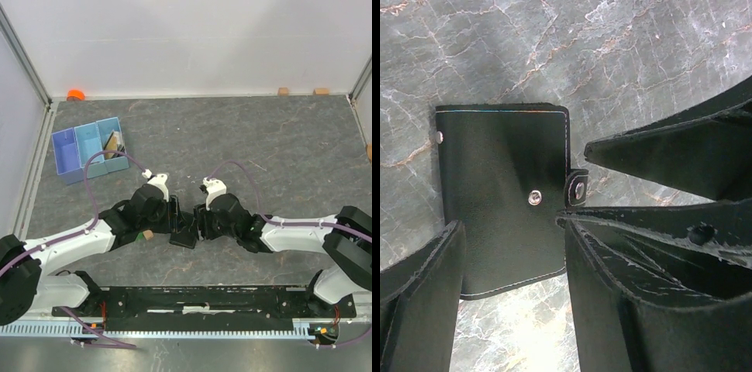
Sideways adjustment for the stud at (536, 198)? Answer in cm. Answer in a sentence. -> The side offset from the fingertips to the stud at (536, 198) works out to 1.2cm to the right.
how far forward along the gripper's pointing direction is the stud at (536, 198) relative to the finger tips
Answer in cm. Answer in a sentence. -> The remaining forward travel before the fingers are even with the stud at (536, 198) is 4.0cm.
